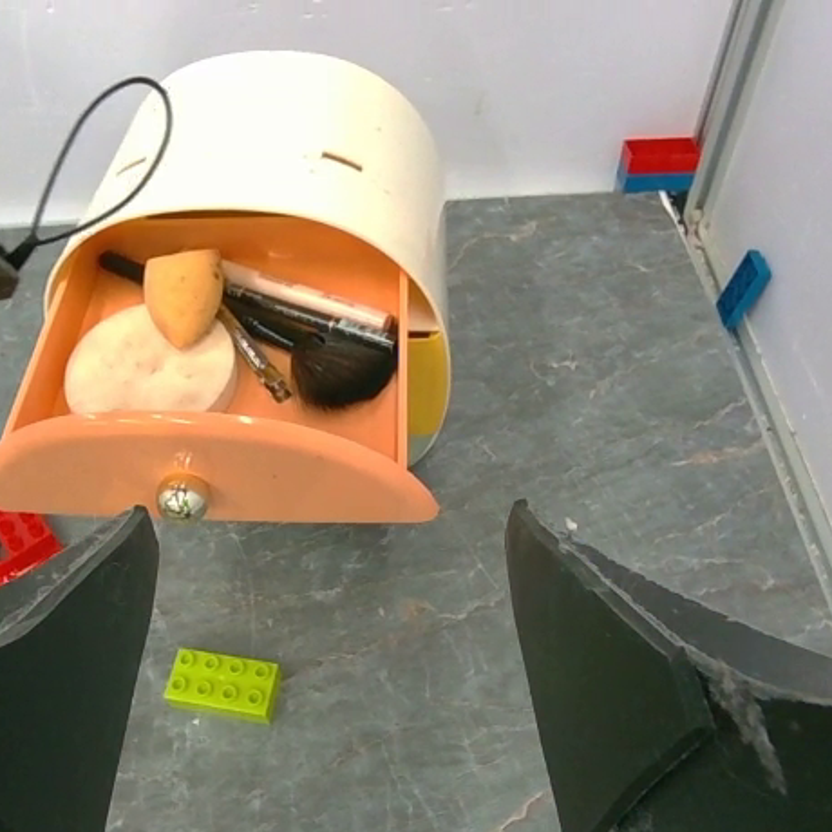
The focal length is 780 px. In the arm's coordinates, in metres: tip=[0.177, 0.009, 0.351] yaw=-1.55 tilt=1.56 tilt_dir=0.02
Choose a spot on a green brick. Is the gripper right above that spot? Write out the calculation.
Green brick: at (221, 682)
Where the gripper would land: below the picture
Gap right in the picture ≈ -0.100 m
Gap up in the picture ≈ 0.097 m
Picture right, in the arm's axes = (cos(yaw), sin(yaw)) = (cos(-1.55), sin(-1.55)) = (0.021, -1.000)
Picture up, in the arm's axes = (-sin(yaw), cos(yaw)) = (1.000, 0.021)
Move = gap right × picture right + gap up × picture up = -0.100 × (0.021, -1.000) + 0.097 × (1.000, 0.021) = (0.095, 0.102) m
Goal = tip + move = (0.177, 0.009) + (0.095, 0.102) = (0.272, 0.111) m
Length of the move = √(0.095² + 0.102²) = 0.139 m
Lined up (within 0.02 m)? 0.139 ≥ 0.02, so no
